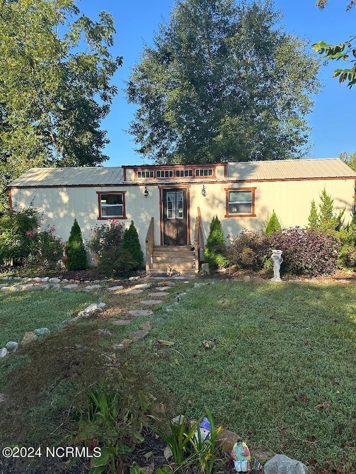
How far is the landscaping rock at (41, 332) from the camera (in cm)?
427.3
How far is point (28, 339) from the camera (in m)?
3.836
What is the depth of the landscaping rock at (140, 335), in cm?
397.5
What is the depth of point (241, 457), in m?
1.932
